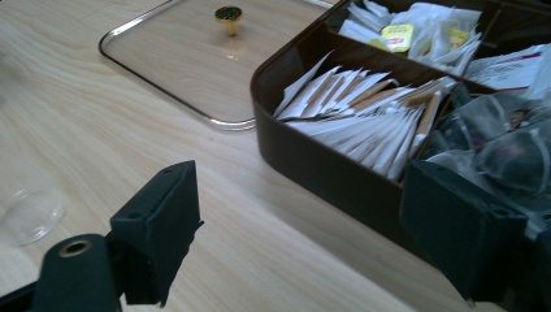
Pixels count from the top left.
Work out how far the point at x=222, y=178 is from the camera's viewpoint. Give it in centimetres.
approx. 22.9 cm
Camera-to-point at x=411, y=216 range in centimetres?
approx. 9.0 cm
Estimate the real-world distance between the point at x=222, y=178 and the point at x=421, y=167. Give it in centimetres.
approx. 16.8 cm
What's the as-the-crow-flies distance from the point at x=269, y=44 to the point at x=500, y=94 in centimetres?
approx. 23.3 cm
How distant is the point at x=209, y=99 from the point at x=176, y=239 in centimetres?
approx. 22.5 cm
